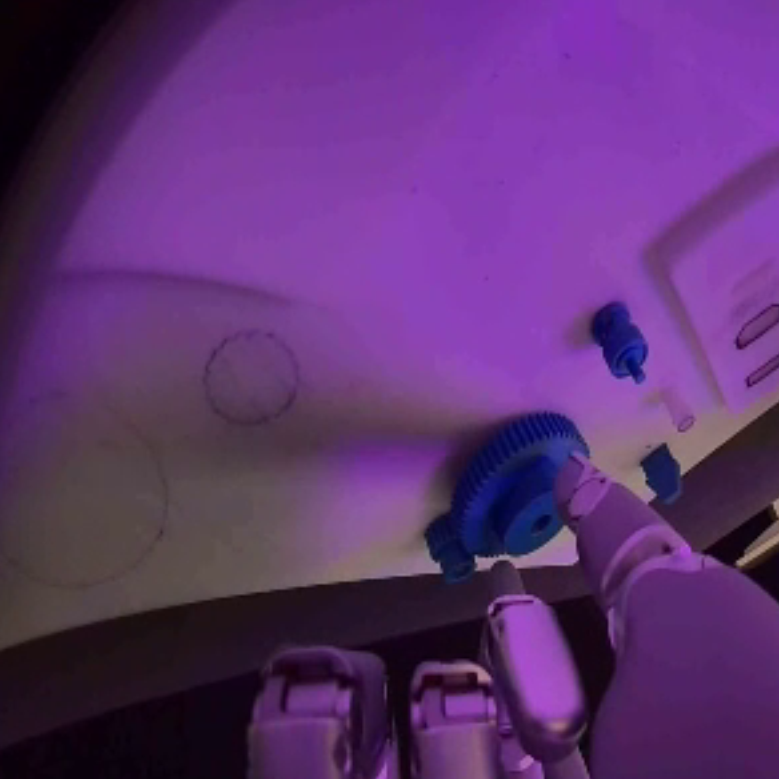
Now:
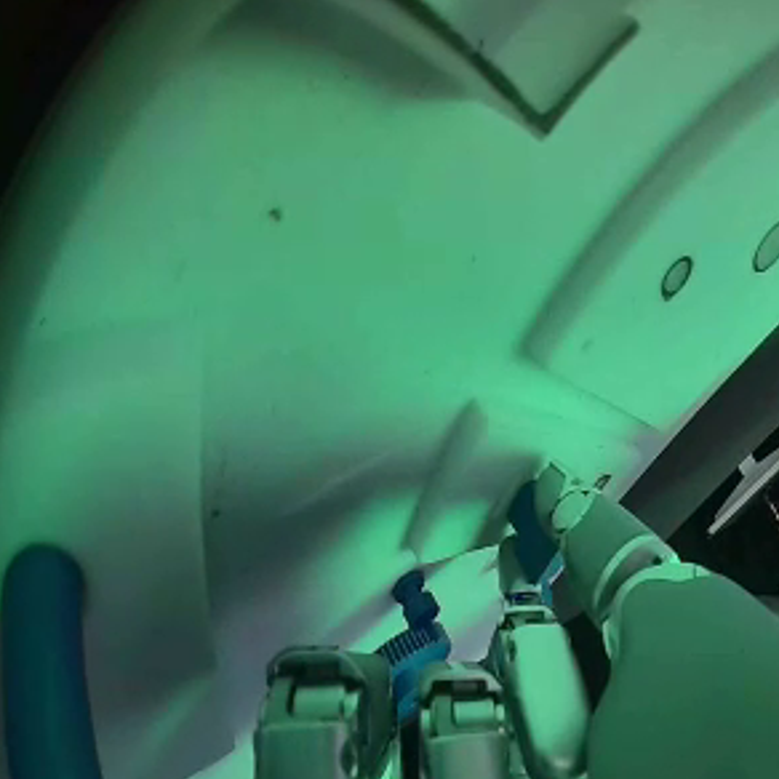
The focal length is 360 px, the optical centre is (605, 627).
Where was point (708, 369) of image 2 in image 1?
out of view
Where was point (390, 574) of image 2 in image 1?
[615, 280]
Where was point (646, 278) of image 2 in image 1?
out of view
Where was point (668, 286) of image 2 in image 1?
out of view
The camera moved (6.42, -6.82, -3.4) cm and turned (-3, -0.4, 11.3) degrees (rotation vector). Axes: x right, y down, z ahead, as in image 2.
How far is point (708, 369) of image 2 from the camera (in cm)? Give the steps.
Match in image 1: out of view, so can't triangulate
Depth by eye ≈ 15.2 cm
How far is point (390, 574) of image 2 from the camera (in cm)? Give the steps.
Match in image 1: (615, 280)
Lens distortion: too large to triangulate
Depth by eye ≈ 11.5 cm
